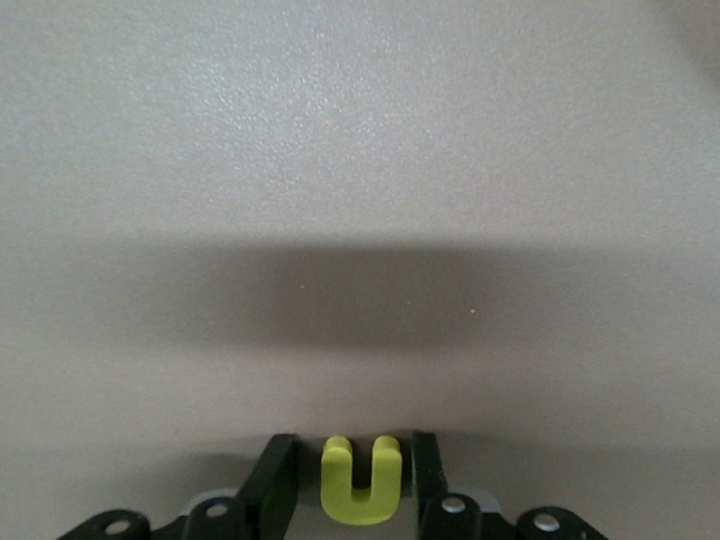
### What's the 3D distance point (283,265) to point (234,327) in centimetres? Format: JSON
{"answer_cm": 2.2}

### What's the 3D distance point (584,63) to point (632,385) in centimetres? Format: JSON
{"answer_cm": 9.6}

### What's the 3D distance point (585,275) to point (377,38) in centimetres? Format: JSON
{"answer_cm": 8.9}

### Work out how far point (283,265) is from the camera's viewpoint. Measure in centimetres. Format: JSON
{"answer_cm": 14.9}

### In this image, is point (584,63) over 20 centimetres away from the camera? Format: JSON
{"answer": false}

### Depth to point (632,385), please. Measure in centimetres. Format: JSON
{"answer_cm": 15.6}

